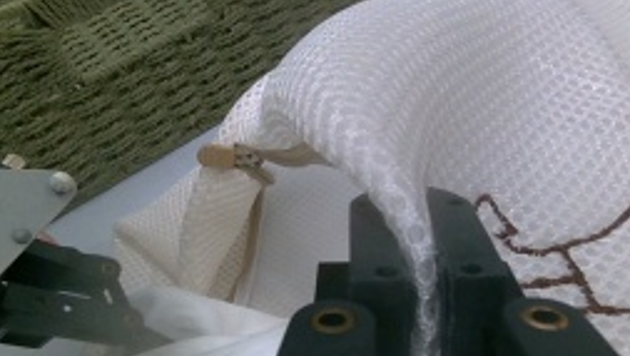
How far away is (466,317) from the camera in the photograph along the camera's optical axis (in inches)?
3.01

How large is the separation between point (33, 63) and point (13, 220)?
15.7cm

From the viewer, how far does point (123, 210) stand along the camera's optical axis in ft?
1.085

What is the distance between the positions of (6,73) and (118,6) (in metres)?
0.062

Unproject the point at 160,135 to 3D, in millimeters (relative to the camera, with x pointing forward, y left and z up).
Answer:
(342, 94, 26)

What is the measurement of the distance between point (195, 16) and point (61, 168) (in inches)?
4.47

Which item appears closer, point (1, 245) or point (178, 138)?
point (1, 245)

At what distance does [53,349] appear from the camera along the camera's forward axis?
280 mm

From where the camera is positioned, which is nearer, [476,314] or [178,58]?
[476,314]

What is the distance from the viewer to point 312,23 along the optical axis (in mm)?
365

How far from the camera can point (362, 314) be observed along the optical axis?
0.071 meters

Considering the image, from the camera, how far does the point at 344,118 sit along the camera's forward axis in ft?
0.348

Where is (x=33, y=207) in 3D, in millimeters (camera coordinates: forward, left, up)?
(152, 76, -8)

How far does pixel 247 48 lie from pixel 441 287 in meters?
0.287

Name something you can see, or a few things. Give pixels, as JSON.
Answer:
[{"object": "mesh bag", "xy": [628, 63]}]

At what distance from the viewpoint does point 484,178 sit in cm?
16.5

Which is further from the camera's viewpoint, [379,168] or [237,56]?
[237,56]

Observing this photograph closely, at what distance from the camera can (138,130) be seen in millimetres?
330
